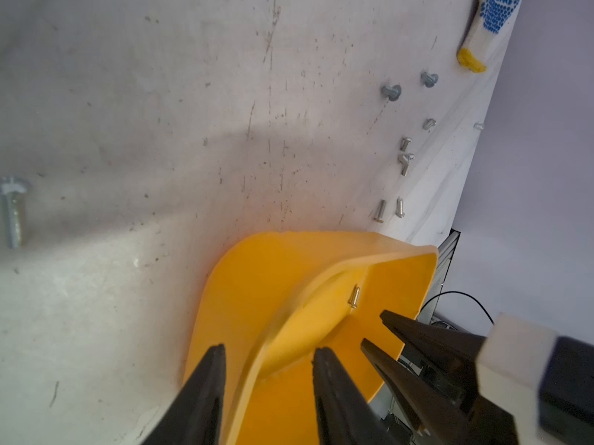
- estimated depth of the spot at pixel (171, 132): 4.2in
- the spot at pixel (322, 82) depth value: 6.4in
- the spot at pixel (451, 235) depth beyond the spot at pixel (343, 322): 12.9in
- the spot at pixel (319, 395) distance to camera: 3.5in
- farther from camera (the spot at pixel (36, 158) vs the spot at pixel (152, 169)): The spot at pixel (152, 169)
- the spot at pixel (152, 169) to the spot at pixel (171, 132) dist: 0.7in
